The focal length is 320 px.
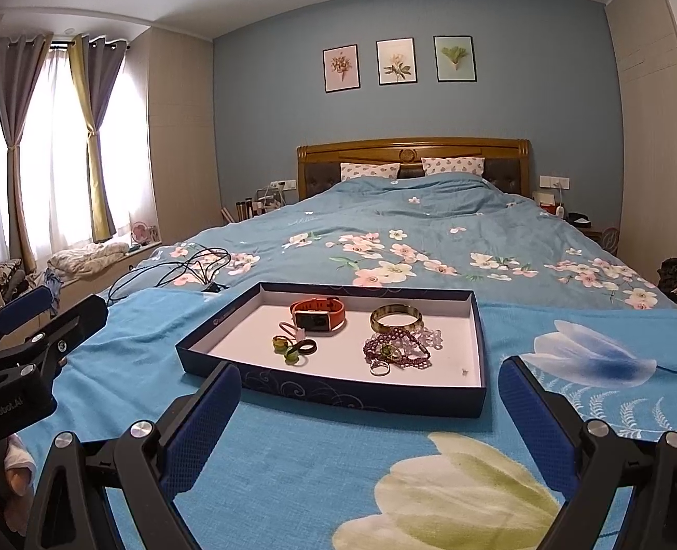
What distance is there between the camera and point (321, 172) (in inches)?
95.87

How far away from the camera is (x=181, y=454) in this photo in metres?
0.066

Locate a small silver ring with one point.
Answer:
[378,370]

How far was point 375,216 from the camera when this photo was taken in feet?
4.181

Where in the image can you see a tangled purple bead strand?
(398, 348)

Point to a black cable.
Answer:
[180, 271]

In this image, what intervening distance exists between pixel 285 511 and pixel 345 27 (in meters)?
2.875

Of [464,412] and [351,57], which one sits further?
[351,57]

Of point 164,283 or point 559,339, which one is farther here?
point 164,283

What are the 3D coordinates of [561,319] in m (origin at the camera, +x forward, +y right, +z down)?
(0.323, 0.275, 0.056)

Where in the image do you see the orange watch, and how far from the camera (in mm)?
(318, 314), 364 mm

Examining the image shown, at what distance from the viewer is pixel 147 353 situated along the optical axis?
1.119ft

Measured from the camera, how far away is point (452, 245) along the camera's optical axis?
0.984 m

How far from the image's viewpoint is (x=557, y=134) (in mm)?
1777

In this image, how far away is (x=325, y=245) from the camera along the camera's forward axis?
841mm

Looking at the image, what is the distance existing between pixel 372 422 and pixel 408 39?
8.573ft

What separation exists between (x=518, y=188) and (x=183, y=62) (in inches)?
119.63

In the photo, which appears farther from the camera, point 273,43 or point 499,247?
point 273,43

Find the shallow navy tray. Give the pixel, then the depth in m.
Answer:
(355,396), 0.240 m

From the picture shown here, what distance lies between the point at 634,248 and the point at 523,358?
7.793 ft

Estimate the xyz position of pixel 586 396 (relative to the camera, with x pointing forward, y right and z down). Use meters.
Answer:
(0.200, 0.214, 0.108)

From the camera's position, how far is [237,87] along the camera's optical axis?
2.541 m

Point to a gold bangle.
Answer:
[396,318]
